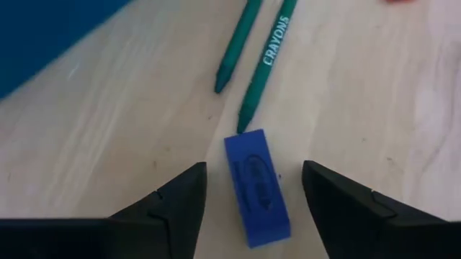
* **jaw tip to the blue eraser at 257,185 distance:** 0.008 metres
